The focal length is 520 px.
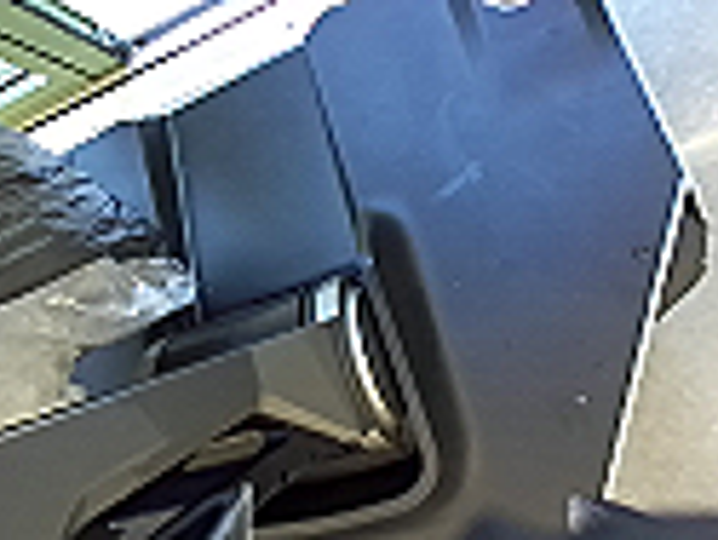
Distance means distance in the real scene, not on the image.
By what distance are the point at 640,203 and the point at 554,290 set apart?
8.2cm

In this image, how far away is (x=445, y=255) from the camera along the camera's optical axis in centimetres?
40.4

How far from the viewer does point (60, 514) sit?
165 mm

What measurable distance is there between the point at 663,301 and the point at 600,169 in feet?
0.333

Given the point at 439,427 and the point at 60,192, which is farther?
the point at 439,427

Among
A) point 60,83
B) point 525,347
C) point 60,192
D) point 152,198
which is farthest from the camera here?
point 60,83

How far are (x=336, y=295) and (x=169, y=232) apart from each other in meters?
0.262

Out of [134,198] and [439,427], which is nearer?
[439,427]

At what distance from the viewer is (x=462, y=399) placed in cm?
38.7

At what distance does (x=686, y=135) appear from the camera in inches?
24.36

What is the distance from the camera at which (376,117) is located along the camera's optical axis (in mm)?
436

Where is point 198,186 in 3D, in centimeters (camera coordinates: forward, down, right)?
(53.7, -8.7, -16.8)

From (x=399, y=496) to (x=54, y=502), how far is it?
0.267 m

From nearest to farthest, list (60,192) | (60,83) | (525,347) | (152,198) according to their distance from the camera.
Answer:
(60,192), (525,347), (152,198), (60,83)

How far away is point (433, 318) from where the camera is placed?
1.311ft

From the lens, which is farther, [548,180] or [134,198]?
[134,198]

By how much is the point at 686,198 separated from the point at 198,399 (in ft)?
1.123

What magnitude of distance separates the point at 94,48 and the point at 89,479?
85.7 centimetres

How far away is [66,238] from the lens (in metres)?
0.303

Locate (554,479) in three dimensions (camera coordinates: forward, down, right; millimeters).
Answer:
(366, 147, 136)

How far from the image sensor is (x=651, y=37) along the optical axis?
63.9 centimetres

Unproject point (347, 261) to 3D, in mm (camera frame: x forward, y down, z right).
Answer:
(449, -7, -10)

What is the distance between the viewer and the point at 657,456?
620 mm
